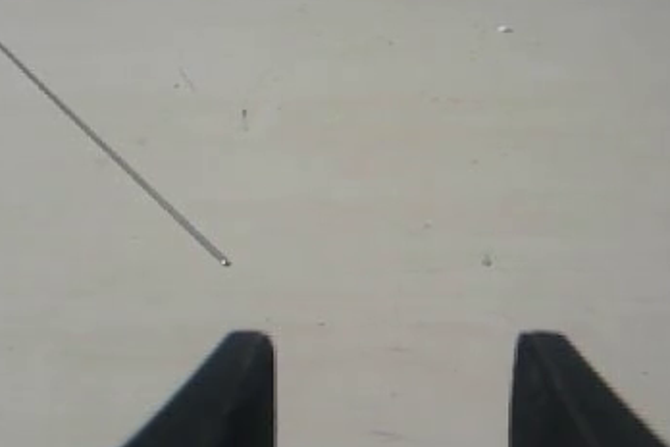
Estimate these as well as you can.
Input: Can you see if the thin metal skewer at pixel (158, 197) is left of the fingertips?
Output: yes
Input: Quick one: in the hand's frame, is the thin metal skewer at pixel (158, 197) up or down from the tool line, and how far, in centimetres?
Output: down by 11cm
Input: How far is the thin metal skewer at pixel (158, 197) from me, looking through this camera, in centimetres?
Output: 46cm
